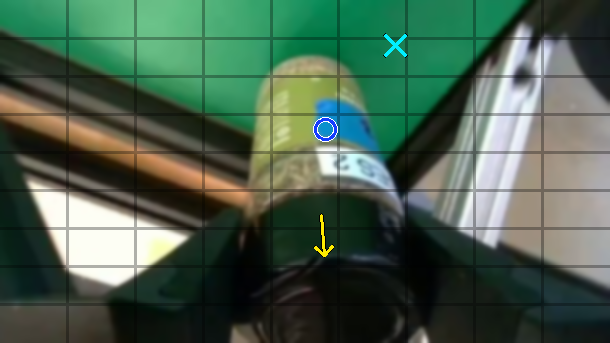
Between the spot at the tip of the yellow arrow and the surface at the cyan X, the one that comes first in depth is the spot at the tip of the yellow arrow.
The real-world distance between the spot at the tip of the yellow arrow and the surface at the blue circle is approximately 1.7 inches.
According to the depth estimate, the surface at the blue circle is 4.4 inches from the camera.
